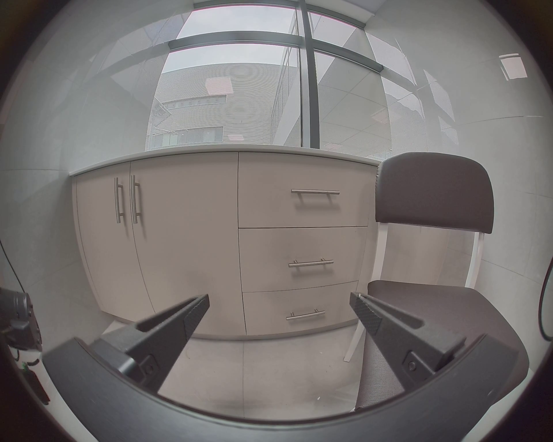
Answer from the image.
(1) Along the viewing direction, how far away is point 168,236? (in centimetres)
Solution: 40.2 cm.
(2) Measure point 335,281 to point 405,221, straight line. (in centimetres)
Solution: 32.2 cm.
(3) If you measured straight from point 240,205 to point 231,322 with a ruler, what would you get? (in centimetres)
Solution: 43.8 cm.
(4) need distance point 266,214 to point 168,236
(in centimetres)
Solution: 31.8 cm.
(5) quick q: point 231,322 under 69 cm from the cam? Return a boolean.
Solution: True
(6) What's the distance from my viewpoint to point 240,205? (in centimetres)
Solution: 42.0 cm.
